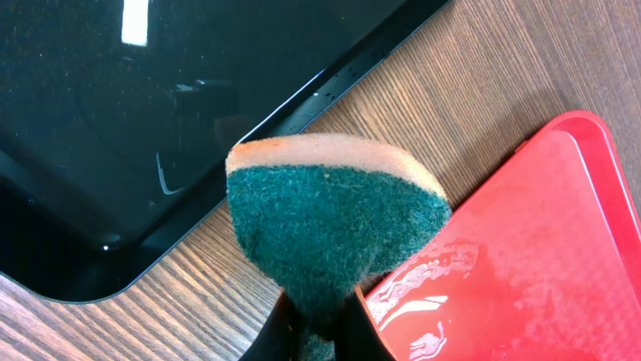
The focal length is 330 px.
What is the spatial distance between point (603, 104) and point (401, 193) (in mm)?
289

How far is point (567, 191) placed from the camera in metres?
0.265

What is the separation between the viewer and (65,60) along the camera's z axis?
0.145 m

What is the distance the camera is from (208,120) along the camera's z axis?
0.168 metres

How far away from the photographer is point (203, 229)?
183 millimetres

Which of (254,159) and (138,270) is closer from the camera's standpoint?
(254,159)

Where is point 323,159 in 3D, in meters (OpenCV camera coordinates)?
(0.000, -0.005, 0.070)

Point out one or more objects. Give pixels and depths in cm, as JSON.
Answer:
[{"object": "green-and-orange sponge", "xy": [331, 221], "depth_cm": 7.1}]

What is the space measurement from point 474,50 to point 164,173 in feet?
0.669

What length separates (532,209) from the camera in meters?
0.257

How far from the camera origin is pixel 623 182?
0.263 meters

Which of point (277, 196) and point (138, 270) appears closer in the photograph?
point (277, 196)

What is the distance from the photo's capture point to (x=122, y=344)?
184mm

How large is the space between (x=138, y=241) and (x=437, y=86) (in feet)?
0.645

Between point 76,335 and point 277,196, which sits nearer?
point 277,196

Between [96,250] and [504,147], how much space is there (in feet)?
0.872

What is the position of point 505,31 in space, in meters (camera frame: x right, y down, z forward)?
(0.124, -0.101, 0.216)

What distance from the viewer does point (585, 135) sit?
0.814ft
